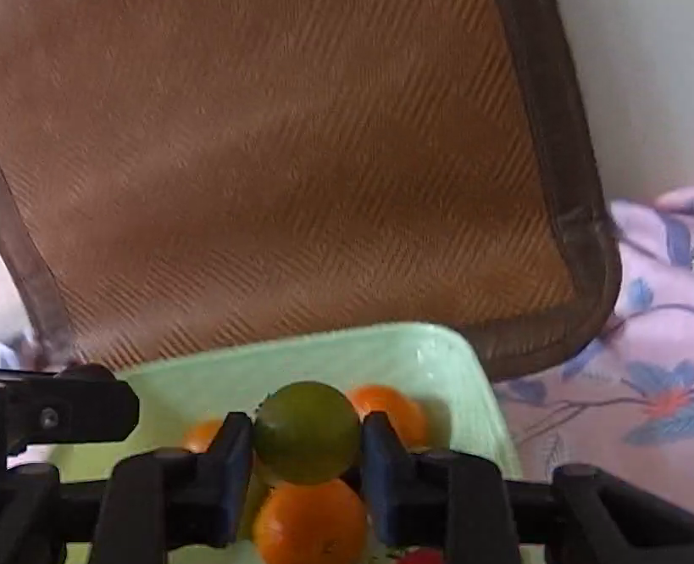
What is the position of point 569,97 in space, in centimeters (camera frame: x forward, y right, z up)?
(32.3, 12.4, 10.1)

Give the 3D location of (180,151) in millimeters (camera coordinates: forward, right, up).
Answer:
(355, -97, 76)

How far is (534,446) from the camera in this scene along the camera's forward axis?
0.26 metres

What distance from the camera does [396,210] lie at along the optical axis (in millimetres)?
362

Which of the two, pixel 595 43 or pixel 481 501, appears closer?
pixel 481 501

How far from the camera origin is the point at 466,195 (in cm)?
35.4

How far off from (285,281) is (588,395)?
18.8 centimetres

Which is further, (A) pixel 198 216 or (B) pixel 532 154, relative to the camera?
(A) pixel 198 216

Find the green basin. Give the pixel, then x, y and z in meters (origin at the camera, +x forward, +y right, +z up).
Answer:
(446, 371), at (0.249, 0.040, -0.035)

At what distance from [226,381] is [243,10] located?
0.20m

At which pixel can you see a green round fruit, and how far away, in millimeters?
(306, 430), 136 millimeters

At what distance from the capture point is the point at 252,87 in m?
0.34

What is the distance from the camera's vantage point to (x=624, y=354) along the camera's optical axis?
0.995 ft

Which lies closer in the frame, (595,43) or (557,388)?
(557,388)

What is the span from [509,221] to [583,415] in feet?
0.44

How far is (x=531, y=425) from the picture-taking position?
27.2cm

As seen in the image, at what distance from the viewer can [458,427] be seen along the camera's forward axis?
0.759 feet

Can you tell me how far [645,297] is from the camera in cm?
32.2
